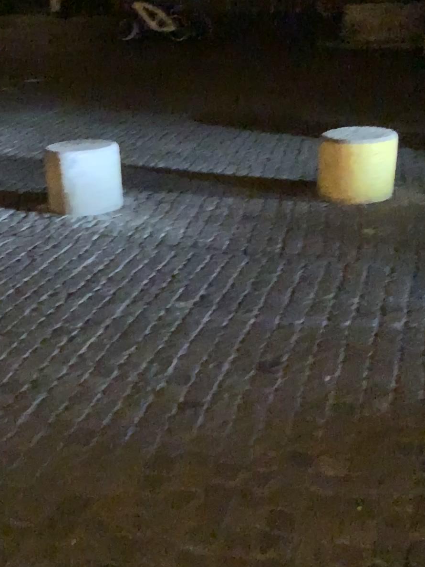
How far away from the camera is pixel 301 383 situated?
9.38ft

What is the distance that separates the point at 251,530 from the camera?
2093 mm

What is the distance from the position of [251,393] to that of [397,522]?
802 millimetres

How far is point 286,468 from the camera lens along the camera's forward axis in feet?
7.74

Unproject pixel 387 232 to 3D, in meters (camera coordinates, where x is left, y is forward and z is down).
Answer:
(-1.06, 4.70, -0.31)

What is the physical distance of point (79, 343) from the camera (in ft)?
10.4

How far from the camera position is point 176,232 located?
473cm

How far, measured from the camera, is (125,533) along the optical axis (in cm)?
208

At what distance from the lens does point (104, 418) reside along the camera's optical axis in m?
2.63

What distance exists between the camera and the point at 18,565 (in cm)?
196

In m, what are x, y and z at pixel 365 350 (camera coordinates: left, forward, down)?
(-0.62, 3.10, 0.27)

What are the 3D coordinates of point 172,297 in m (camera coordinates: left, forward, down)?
(0.19, 3.67, 0.07)

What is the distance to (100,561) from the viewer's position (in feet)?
6.48
